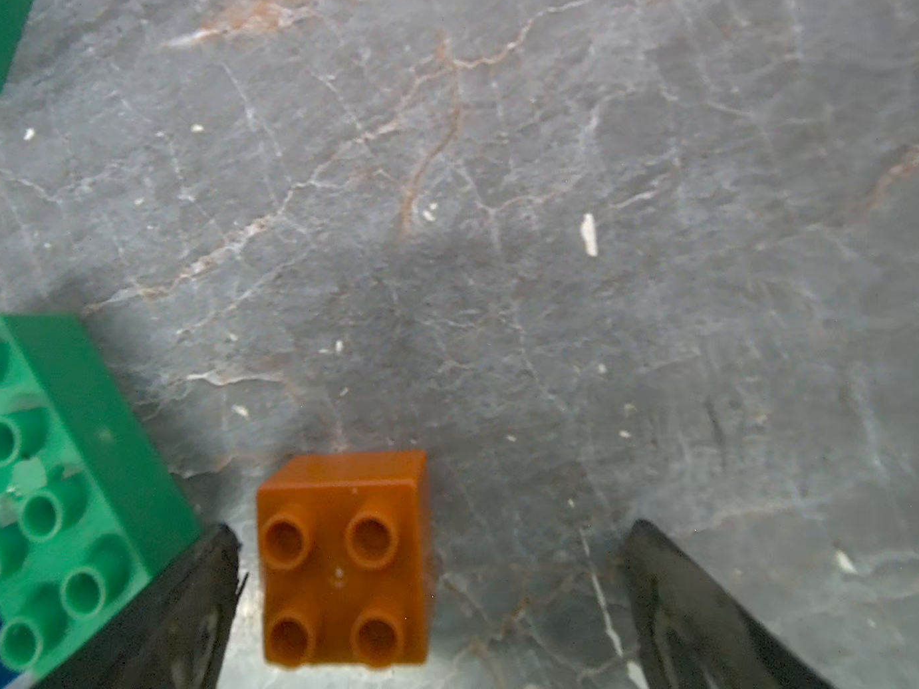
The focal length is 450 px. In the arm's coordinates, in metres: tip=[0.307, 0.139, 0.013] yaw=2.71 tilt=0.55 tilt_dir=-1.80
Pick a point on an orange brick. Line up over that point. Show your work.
Orange brick: pixel (344, 554)
Where the gripper would land: (434, 543)
Gap right in the picture ≈ -0.015 m
Gap up in the picture ≈ 0.004 m
Picture right, in the arm's axes = (cos(yaw), sin(yaw)) = (cos(2.71), sin(2.71)) = (-0.908, 0.418)
Picture up, in the arm's axes = (-sin(yaw), cos(yaw)) = (-0.418, -0.908)
Move = gap right * picture right + gap up * picture up = -0.015 * (-0.908, 0.418) + 0.004 * (-0.418, -0.908) = (0.012, -0.010) m
New position = tip + move = (0.307, 0.139) + (0.012, -0.010) = (0.319, 0.129) m
Length of the move = sqrt(0.012^2 + (-0.010)^2) = 0.016 m
Lined up to begin with (within 0.02 m)? 0.016 < 0.02, so yes
